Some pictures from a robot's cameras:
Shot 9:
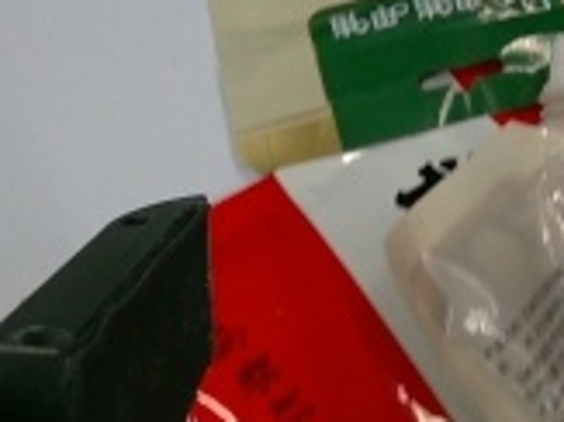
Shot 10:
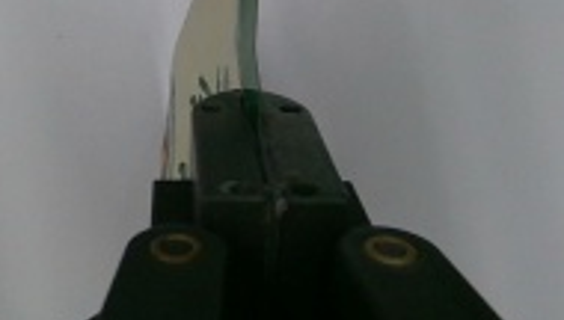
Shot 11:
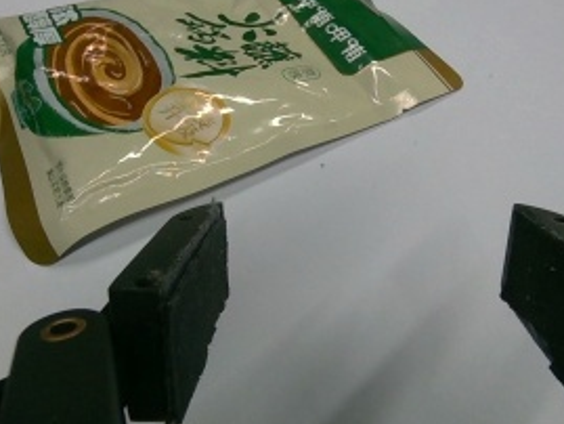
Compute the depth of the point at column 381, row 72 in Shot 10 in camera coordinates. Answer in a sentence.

It's 12.4 inches away.

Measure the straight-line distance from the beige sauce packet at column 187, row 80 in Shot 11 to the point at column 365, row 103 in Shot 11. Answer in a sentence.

I'd say 2.8 inches.

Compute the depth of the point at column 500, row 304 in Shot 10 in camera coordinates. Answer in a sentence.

The depth is 13.0 inches.

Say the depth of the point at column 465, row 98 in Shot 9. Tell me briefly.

7.9 inches.

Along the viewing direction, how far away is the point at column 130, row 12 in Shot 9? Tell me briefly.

9.2 inches, roughly.

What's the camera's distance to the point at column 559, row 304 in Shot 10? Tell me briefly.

Close to 13.1 inches.

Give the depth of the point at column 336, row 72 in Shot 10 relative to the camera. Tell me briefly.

Roughly 12.3 inches.

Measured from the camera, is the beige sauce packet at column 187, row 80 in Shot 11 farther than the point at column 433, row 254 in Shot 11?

Yes

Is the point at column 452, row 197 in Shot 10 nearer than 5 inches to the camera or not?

No

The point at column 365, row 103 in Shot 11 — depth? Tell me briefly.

Around 7.2 inches.

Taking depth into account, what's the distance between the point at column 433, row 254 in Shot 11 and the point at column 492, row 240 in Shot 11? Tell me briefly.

0.9 inches or so.

